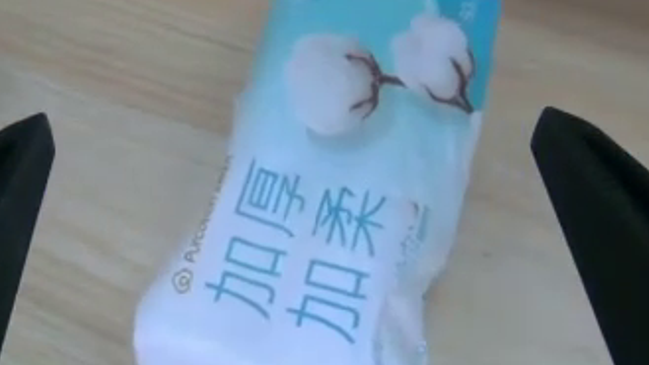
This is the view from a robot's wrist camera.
**Question:** Which is the more faraway one, point (504,219) or point (314,285)?
**Answer:** point (504,219)

**Question:** What's the camera's distance to the light green tissue pack seen at (322,271)? I need it in mm.
**Answer:** 241 mm

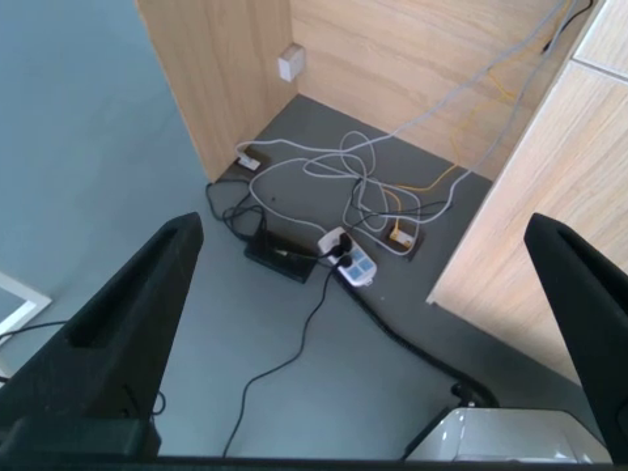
**Question:** Which is the more faraway one, point (17,145) or the power strip seen at (353,266)?
**Answer:** point (17,145)

**Question:** What's the camera's distance to point (470,166)? I need it in mm.
**Answer:** 1186 mm

